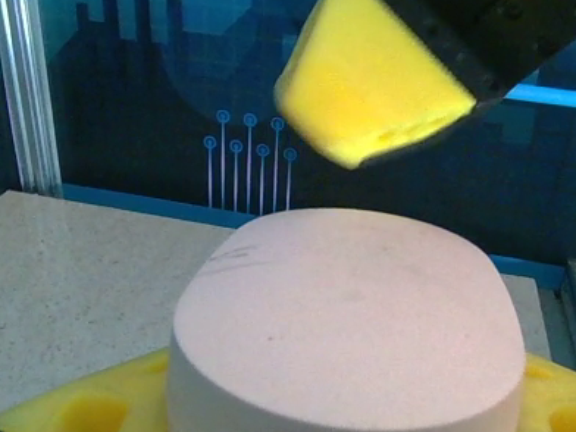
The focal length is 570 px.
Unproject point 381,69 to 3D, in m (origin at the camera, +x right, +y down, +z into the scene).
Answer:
(0.025, -0.039, 0.150)

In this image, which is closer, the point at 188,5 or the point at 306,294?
the point at 306,294

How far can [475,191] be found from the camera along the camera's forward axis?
0.686m

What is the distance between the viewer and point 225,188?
78.7cm

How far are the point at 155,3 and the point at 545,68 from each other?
46.5 centimetres

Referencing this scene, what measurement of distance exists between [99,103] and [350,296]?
777 mm

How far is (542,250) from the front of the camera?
69.5 centimetres

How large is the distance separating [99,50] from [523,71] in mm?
676

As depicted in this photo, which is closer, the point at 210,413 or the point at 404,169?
the point at 210,413

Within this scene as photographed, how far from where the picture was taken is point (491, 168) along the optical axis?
26.26 inches

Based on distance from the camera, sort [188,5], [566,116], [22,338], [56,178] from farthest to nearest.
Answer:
[56,178] > [188,5] > [566,116] > [22,338]

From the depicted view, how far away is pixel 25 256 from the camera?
676 millimetres

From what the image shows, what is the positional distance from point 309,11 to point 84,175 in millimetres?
415

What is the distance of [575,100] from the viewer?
604mm

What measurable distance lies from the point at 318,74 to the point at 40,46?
72.4 cm

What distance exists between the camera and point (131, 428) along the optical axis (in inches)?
2.59

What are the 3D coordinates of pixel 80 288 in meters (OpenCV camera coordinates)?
(-0.217, 0.075, 0.627)

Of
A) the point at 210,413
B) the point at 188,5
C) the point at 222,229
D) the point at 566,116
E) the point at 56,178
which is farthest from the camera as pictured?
the point at 56,178

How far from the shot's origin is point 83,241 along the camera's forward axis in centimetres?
70.6

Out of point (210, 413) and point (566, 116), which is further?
point (566, 116)

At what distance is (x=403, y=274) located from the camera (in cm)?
7.2

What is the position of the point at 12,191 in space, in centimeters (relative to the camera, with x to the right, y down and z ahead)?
(-37.4, -3.5, 80.8)

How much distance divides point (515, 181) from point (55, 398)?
0.668 metres
